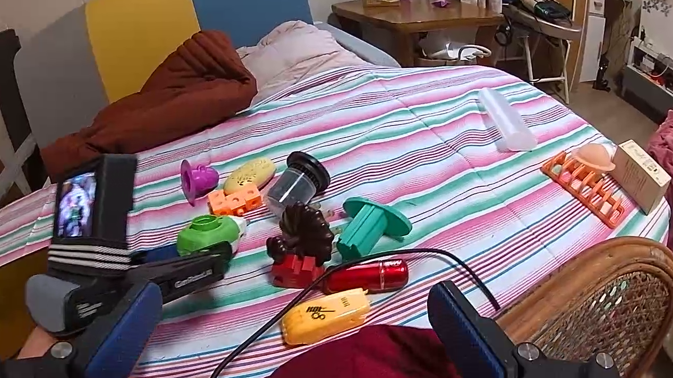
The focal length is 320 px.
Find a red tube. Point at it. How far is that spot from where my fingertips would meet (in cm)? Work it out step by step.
Where the fingertips would meet: pixel (296, 275), depth ≈ 12.9 cm
Red tube: pixel (387, 275), depth ≈ 25.2 cm
Ahead = object depth - fingertip depth = 25.2 - 12.9 = 12.3 cm
Right of the fingertips ≈ 7.6 cm
Down from the fingertips ≈ 3.6 cm
Straight-line distance = sqrt(ahead^2 + right^2 + down^2) = sqrt(12.3^2 + 7.6^2 + 3.6^2) = 14.9 cm
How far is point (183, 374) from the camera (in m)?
0.23
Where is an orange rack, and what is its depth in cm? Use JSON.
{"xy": [554, 167], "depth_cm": 32.7}
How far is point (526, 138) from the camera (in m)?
0.35
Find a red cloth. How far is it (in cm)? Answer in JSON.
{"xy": [202, 83], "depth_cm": 56.6}
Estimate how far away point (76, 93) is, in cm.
88.7
